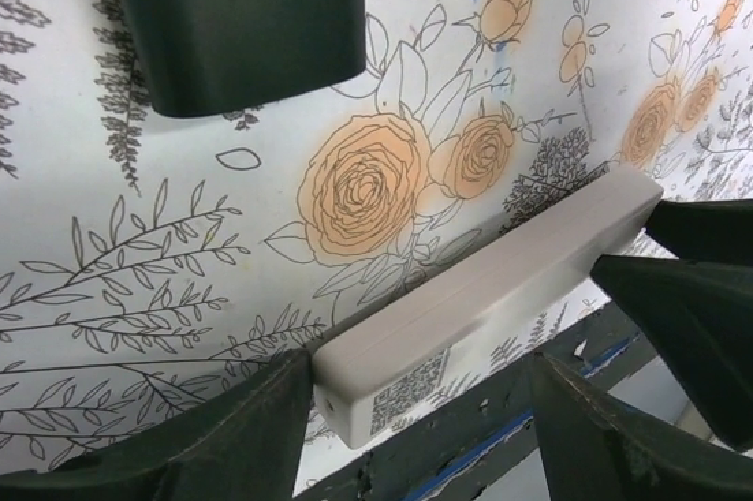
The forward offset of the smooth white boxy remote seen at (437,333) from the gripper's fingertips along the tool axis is 0.007 m.
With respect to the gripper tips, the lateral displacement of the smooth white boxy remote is 0.005 m to the right.
